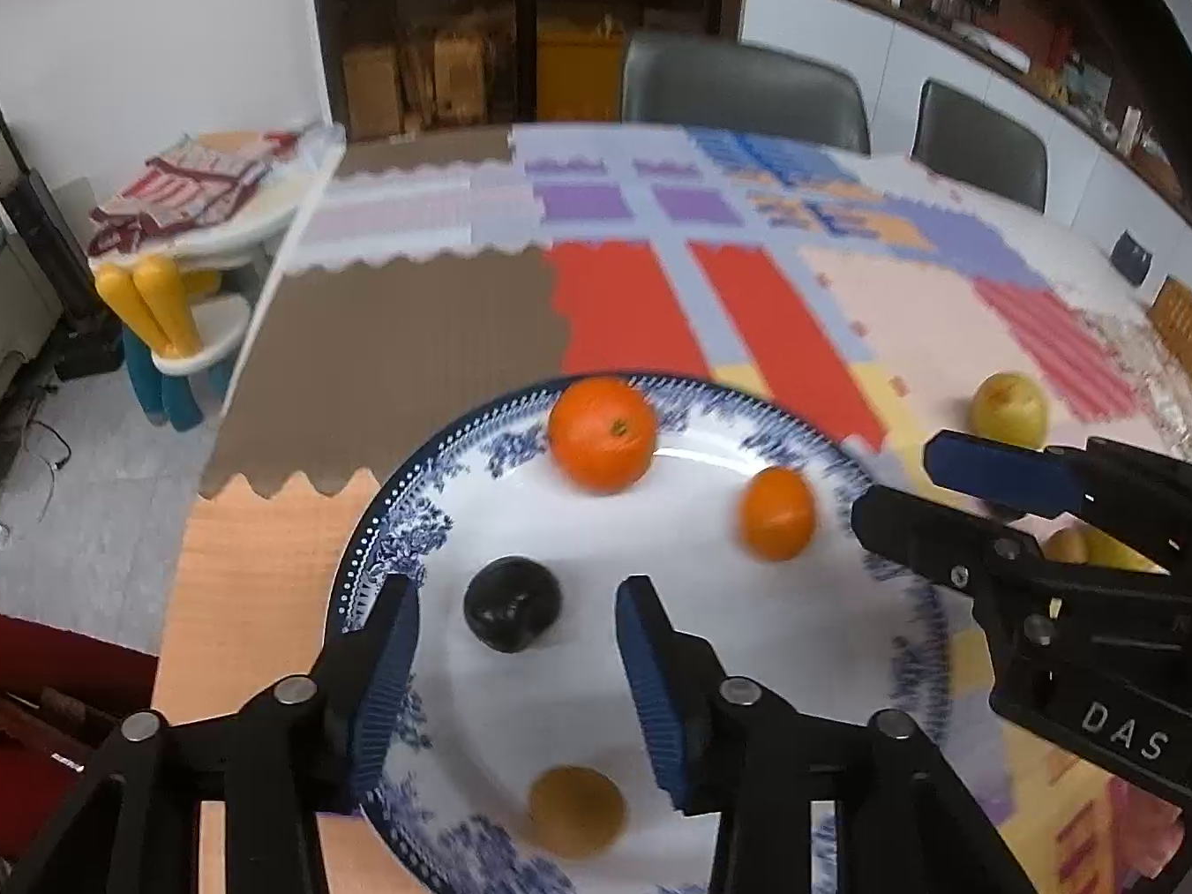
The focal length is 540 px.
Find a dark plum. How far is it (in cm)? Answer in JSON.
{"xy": [511, 603], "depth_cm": 15.0}
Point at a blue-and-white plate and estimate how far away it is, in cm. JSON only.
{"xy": [693, 882], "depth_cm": 11.1}
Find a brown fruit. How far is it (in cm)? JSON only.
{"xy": [577, 810], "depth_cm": 11.5}
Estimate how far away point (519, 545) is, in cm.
18.7
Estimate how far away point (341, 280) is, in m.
0.302
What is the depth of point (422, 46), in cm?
92.8
